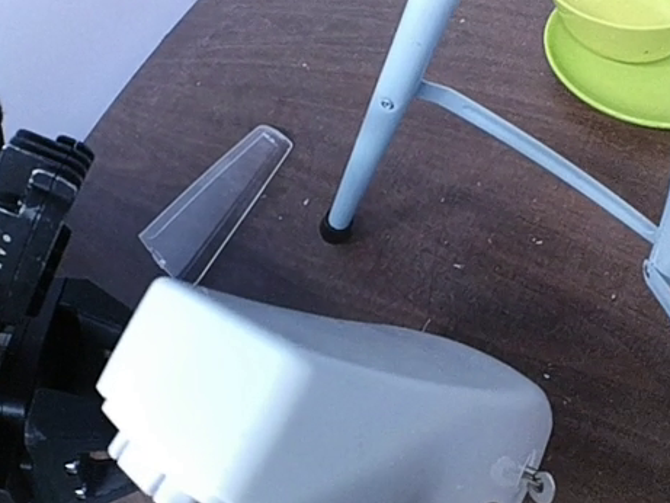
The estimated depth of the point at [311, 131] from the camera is 0.375 metres.
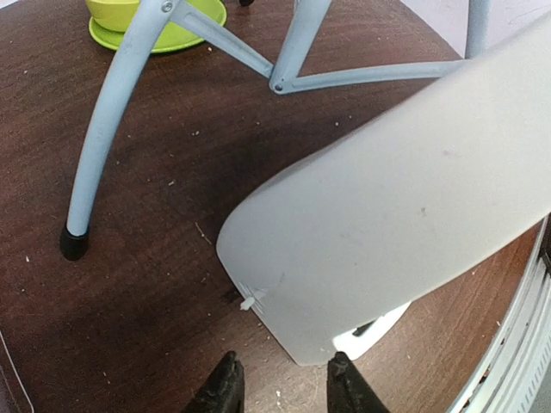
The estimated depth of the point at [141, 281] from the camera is 0.166 metres.
